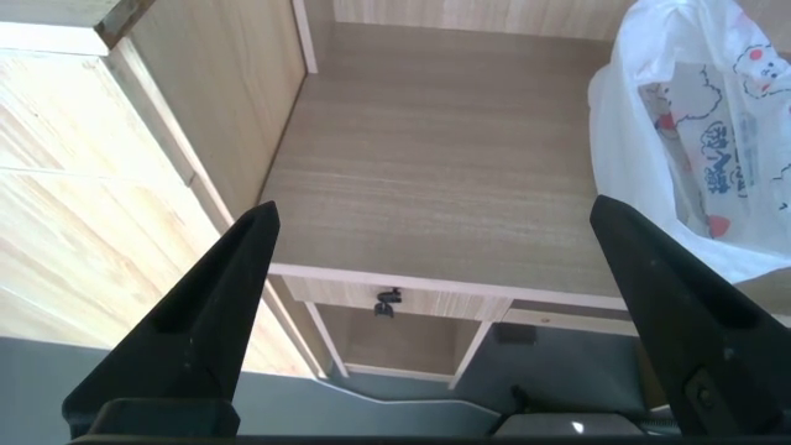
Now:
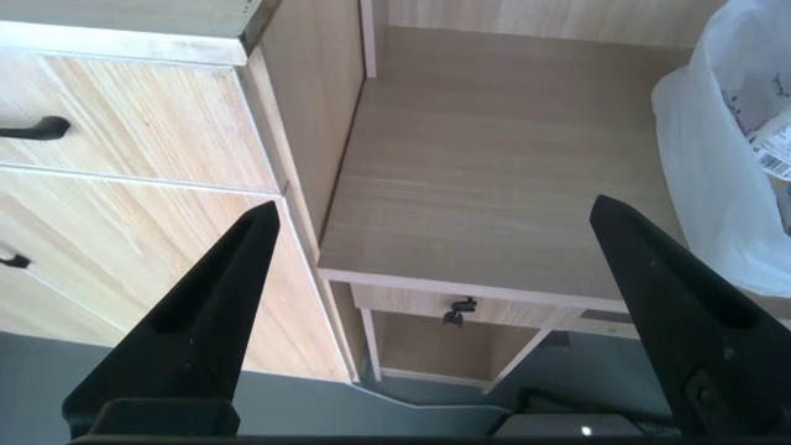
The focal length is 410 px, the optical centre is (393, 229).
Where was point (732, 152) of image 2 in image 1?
[640, 142]
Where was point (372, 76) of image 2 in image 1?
[313, 71]
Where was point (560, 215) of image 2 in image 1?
[486, 207]
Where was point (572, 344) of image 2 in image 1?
[540, 339]
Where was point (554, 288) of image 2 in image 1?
[472, 278]
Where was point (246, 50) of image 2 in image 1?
[106, 39]
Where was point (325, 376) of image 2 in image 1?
[289, 372]
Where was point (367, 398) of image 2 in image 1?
[333, 394]
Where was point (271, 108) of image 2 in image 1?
[157, 99]
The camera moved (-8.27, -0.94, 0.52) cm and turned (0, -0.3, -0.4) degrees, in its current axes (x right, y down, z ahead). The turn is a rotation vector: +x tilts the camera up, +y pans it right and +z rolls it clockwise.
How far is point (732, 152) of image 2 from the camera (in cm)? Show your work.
Same point in image 1: (640, 142)
Lens distortion: small
With the camera's turn undone = (640, 142) rotated by (0, 0.3, 0.4) degrees = (644, 143)
Shift in x = 644 - 732 = -88 px
Pixels from centre = 644 - 393 = 251 px
Depth = (focal length * move right - pixels from centre * move ahead) / shift = (410 * (-8.27) - 251 * 0.52) / (-88) = (-3390.7 - 130.52) / (-88) = -3521.22 / (-88) = 40.0 cm
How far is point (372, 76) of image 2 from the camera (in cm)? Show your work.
Same point in image 1: (313, 71)
Lens distortion: small
With the camera's turn undone = (313, 71) rotated by (0, 0.3, 0.4) degrees = (316, 71)
Shift in x = 316 - 372 = -56 px
Pixels from centre = 316 - 393 = -77 px
Depth = (focal length * move right - pixels from centre * move ahead) / shift = (410 * (-8.27) - (-77) * 0.52) / (-56) = (-3390.7 - (-40.04)) / (-56) = -3350.66 / (-56) = 59.8 cm
